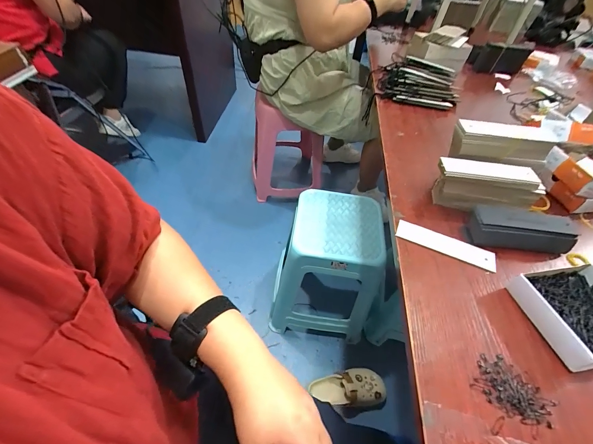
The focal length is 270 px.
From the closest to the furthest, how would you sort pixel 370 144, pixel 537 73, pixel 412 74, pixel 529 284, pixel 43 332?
pixel 43 332, pixel 529 284, pixel 412 74, pixel 537 73, pixel 370 144

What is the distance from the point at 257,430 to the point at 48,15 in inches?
56.79

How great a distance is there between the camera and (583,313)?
0.31m

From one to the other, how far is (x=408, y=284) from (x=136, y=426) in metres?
0.29

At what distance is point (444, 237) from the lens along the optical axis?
1.222 feet

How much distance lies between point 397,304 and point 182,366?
0.77m

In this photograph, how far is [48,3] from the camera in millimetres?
947

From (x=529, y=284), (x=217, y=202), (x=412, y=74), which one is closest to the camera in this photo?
(x=529, y=284)

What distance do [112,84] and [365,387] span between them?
1636 millimetres

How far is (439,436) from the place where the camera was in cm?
22.8

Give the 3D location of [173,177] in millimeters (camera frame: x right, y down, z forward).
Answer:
(-721, -264, 1613)

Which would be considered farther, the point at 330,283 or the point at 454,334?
the point at 330,283

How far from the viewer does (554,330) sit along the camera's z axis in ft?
0.93

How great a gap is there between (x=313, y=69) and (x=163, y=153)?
43.49 inches

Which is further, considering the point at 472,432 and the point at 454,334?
the point at 454,334

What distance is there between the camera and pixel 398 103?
2.102 feet

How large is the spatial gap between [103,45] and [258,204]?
100.5cm

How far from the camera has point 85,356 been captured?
0.18m

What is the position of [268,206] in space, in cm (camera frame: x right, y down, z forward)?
(-14.2, -8.2, 141.2)

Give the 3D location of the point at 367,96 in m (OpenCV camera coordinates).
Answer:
(0.232, -0.415, 0.902)

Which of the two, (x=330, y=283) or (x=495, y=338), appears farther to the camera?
(x=330, y=283)

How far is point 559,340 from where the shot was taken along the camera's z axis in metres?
0.28

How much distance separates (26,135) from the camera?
0.17m
